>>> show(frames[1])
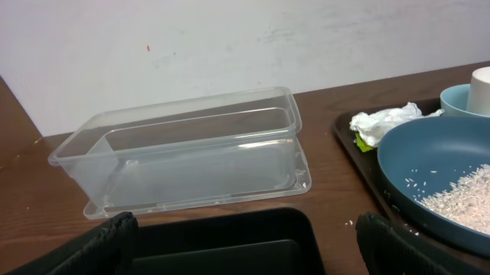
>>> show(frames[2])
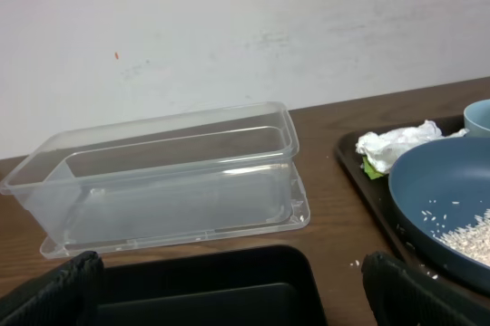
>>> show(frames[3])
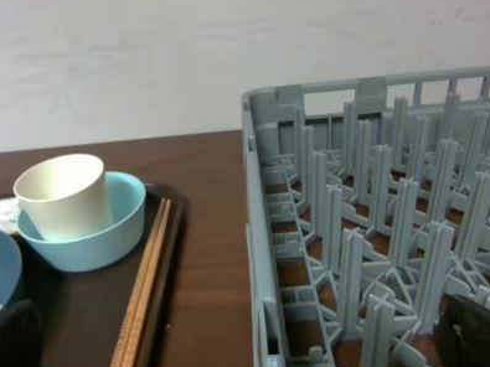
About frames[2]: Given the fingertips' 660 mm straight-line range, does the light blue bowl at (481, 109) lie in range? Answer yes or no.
yes
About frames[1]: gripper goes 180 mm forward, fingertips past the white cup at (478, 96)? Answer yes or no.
no
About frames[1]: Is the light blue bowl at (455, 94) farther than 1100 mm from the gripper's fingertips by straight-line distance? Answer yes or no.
no
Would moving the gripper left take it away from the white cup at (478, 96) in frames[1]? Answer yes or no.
yes
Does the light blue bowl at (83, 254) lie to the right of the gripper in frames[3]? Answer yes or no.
no
